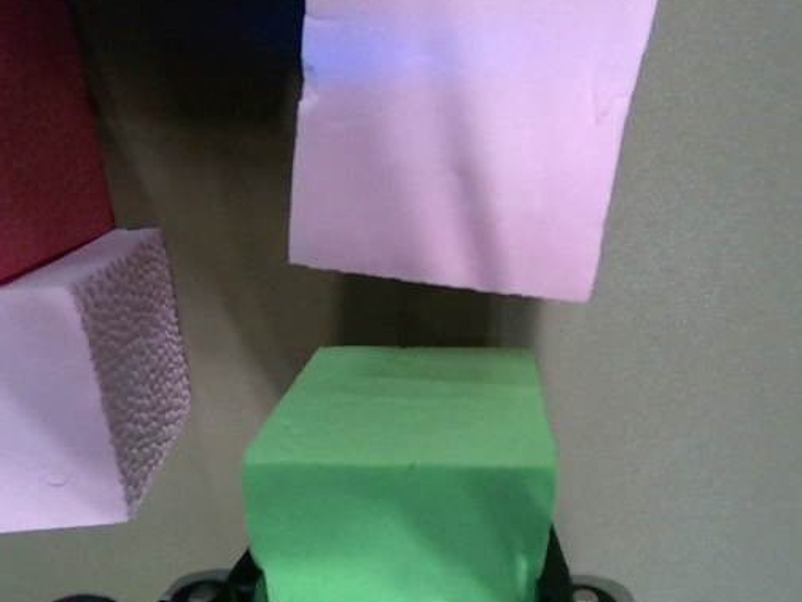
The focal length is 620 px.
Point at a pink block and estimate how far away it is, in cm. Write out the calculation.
Position in the image: (470, 115)
Endpoints: (299, 102), (624, 121)
Span in the image = √((624 - 299)² + (121 - 102)²) = 326 px
Actual span ≈ 5.7 cm
Depth = focal length × actual span / span in the image = 620 × 5.7 / 326 = 10.8 cm
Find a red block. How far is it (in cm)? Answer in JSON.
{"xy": [8, 131], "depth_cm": 13.1}
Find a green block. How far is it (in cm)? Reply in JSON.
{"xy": [398, 494], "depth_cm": 11.2}
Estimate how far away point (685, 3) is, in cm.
15.0
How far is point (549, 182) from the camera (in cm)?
11.1
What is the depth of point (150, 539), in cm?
22.3
